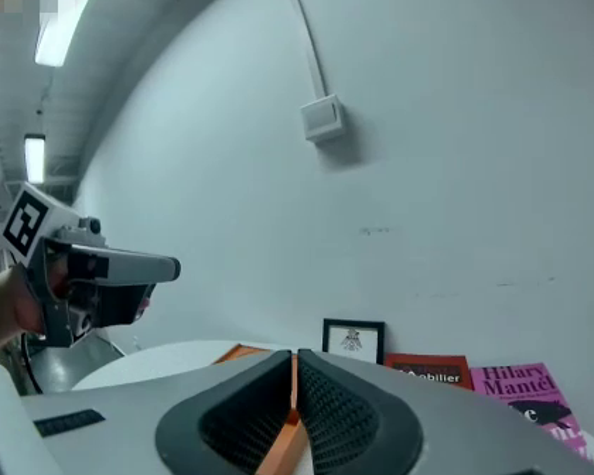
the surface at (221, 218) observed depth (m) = 0.683
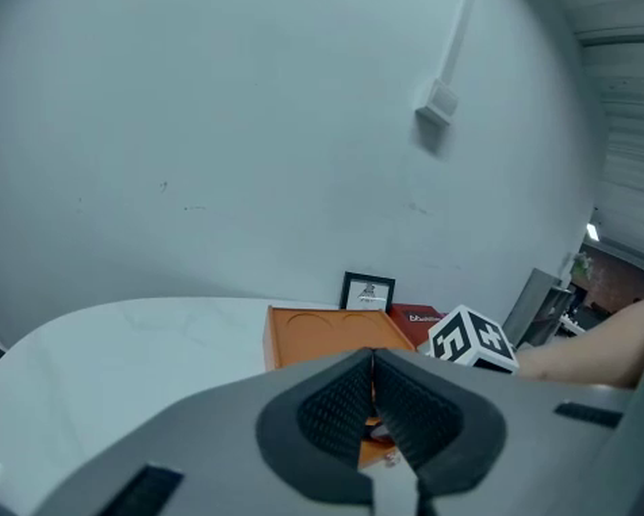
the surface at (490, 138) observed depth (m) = 0.435
